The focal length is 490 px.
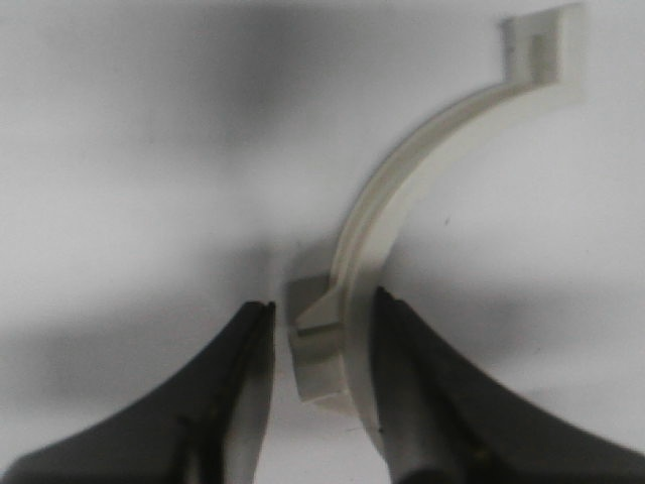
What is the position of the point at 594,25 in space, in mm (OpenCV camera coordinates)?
(73, -52, 134)

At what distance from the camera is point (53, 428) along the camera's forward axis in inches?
5.11

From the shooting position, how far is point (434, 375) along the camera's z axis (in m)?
0.082

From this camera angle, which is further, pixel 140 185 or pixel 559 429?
pixel 140 185

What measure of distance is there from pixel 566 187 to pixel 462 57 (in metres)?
0.050

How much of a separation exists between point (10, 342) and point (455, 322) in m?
0.118

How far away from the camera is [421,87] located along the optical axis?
128 mm

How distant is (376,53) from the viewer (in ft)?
0.408

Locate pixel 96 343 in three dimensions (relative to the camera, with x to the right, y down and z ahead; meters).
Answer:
(-0.058, 0.032, 0.127)

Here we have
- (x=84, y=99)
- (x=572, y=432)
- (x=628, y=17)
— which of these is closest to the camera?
(x=572, y=432)

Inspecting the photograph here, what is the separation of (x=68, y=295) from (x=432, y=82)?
0.107 meters

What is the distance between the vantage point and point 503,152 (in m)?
0.137

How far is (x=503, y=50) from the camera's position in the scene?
0.130 m

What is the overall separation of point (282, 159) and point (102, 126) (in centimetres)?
4.3

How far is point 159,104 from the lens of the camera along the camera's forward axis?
0.117 meters

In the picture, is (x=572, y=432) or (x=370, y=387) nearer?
(x=572, y=432)

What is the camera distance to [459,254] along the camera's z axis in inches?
5.59

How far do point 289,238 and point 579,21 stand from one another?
8.7cm

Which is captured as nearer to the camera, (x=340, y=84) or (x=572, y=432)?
(x=572, y=432)

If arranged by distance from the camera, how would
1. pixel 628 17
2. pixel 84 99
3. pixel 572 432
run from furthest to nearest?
pixel 628 17
pixel 84 99
pixel 572 432

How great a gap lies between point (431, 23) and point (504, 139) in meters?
0.037

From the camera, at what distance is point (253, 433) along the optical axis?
101 millimetres

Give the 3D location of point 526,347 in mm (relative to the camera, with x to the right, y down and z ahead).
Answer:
(63, 39, 154)
